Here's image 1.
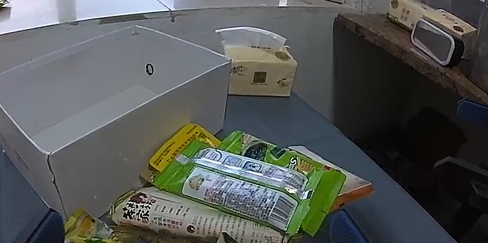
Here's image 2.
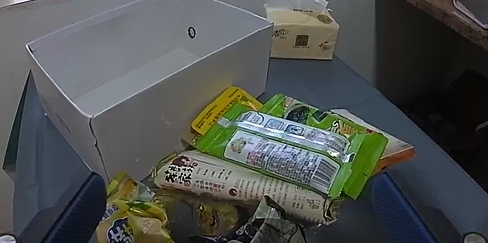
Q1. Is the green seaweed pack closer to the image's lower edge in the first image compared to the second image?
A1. Yes.

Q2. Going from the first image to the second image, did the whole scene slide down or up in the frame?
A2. Up.

